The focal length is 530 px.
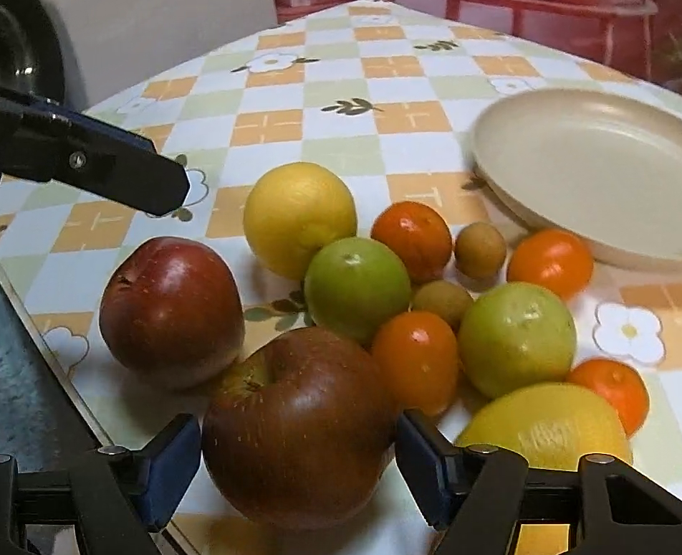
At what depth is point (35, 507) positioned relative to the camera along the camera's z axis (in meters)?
0.08

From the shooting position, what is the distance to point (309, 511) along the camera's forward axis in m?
0.13

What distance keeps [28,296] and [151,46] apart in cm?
113.7

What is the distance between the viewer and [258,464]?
4.83 inches

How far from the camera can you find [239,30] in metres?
1.18

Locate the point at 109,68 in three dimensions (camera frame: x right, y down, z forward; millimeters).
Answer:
(-597, -557, 1237)

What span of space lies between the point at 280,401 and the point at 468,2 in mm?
936

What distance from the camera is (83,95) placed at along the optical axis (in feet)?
4.21

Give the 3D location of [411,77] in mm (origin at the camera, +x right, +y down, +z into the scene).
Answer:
(65, -180, 456)

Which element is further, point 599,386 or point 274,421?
point 599,386

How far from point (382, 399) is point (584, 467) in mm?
62

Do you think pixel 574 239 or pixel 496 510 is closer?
pixel 496 510

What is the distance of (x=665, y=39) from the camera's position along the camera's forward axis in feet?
2.79

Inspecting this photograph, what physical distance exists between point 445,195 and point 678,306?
15.1 centimetres

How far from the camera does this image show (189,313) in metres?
0.19

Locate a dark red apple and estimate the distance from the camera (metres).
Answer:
(302, 427), 0.123 metres

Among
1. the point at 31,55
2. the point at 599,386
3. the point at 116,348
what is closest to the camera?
the point at 599,386

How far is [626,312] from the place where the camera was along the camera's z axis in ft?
0.78
